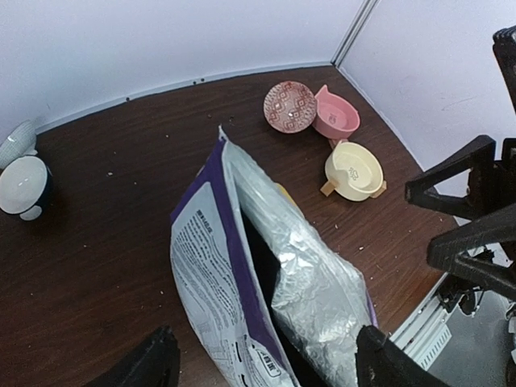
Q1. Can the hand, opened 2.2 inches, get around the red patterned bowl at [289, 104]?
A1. No.

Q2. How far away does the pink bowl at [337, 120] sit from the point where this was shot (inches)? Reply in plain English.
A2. Relative to the camera, the pink bowl at [337, 120] sits at a depth of 25.2 inches.

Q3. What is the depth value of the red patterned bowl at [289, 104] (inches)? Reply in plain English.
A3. As far as I can tell, the red patterned bowl at [289, 104] is 23.8 inches from the camera.

